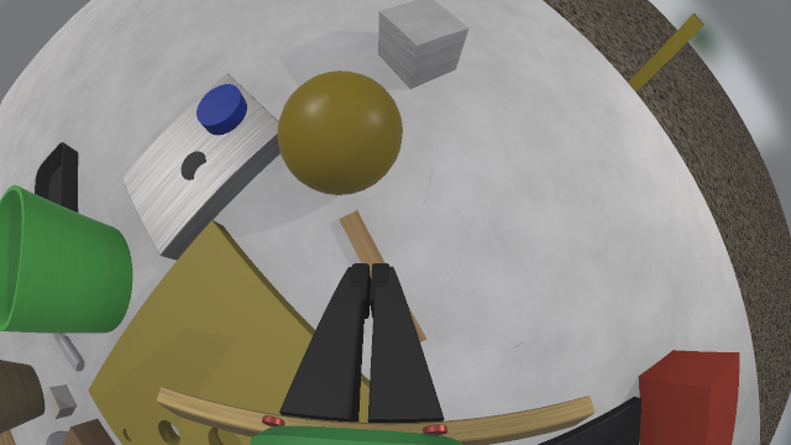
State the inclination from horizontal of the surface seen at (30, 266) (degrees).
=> 90 degrees
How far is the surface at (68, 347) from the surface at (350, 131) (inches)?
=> 11.6 inches
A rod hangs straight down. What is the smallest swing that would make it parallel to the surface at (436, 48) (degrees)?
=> 0 degrees
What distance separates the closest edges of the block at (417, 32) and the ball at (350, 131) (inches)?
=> 1.6 inches
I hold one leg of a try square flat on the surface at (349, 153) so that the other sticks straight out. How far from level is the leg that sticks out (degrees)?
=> 40 degrees
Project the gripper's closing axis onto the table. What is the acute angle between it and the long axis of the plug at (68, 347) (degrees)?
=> 27 degrees
